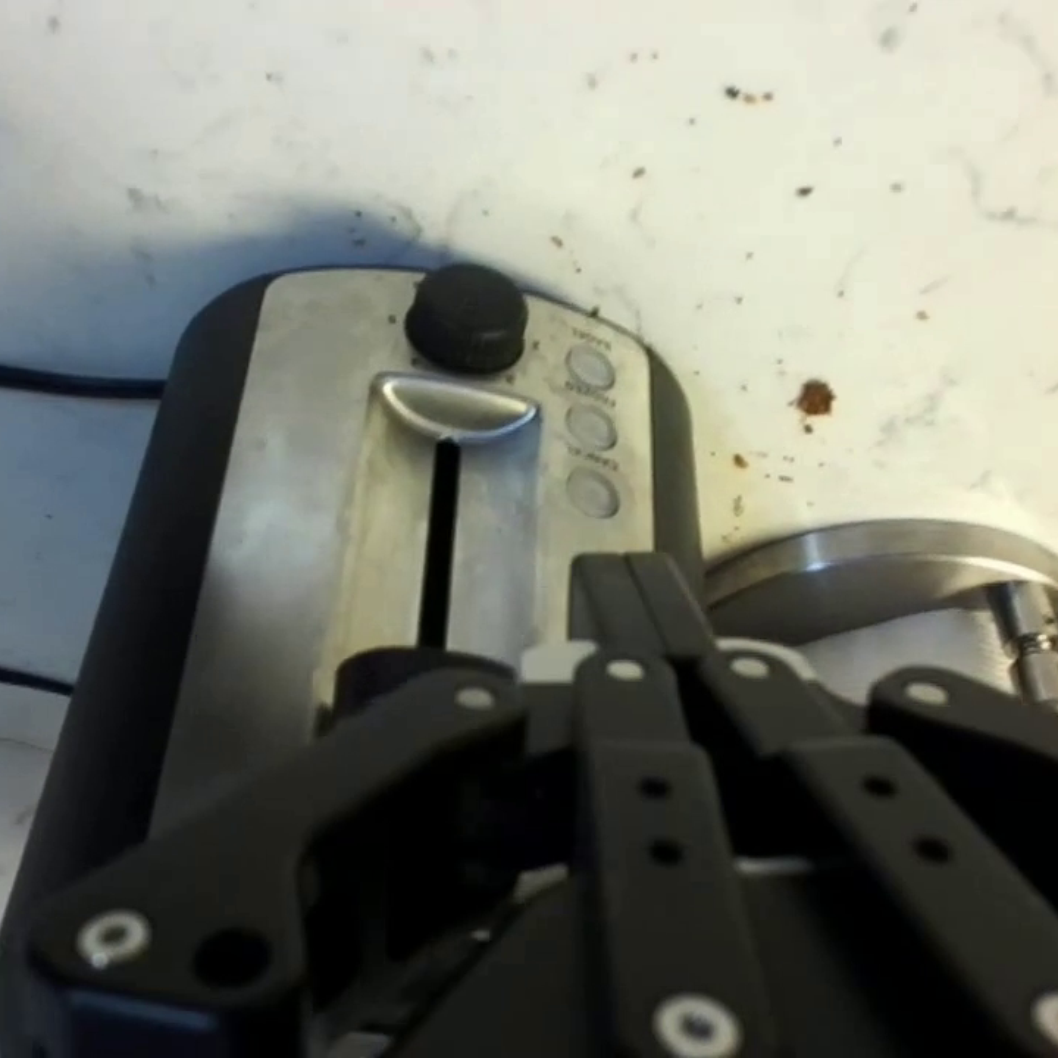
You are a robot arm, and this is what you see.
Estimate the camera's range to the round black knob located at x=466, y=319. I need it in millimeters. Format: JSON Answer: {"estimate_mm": 238}
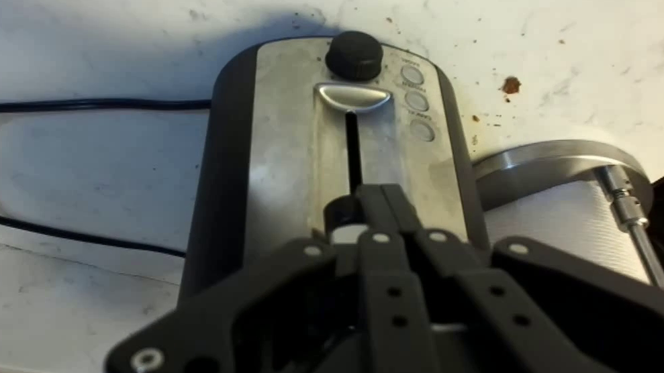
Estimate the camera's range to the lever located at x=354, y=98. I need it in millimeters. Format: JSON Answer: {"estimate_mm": 232}
